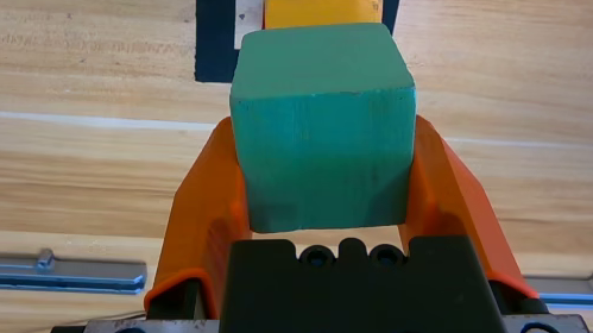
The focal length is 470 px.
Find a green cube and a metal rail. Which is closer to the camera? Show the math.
Green cube: at (322, 132), depth: about 10.7 cm
Metal rail: at (32, 268), depth: about 30.7 cm
Depths: 10.7 < 30.7
Answer: green cube
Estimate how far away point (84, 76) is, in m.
0.252
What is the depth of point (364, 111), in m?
0.105
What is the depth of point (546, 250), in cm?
32.6
